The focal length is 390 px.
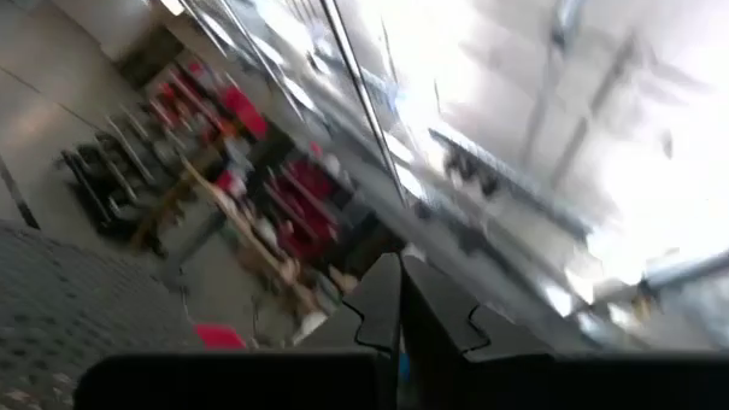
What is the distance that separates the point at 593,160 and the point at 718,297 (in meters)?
1.405

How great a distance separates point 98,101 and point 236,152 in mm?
3029

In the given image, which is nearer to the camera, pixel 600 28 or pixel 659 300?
pixel 600 28

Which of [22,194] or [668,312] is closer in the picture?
[22,194]

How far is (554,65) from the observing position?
248.6 cm

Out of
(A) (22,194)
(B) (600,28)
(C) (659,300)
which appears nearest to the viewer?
(B) (600,28)

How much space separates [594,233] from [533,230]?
0.623 meters

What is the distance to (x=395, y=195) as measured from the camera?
196.96 inches

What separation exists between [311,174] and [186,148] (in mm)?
2378

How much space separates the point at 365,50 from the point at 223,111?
154.1 centimetres

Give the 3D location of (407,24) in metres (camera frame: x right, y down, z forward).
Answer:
(0.341, -1.417, 3.067)

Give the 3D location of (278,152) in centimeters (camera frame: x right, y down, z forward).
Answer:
(-113.5, -69.4, 518.3)

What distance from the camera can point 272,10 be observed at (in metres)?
4.103

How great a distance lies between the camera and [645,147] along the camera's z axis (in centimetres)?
246.6

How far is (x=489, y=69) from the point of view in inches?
112.40

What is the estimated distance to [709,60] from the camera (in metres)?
1.902

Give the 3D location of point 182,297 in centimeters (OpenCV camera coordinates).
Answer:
(-132.6, 67.2, 282.5)

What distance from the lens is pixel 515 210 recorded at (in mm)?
3867

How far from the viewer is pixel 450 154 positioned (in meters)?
3.978

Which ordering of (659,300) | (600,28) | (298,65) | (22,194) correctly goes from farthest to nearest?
(298,65) → (659,300) → (22,194) → (600,28)

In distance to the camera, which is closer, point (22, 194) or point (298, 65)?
point (22, 194)

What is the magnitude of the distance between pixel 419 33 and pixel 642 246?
243.4 centimetres

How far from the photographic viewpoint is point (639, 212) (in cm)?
286.2
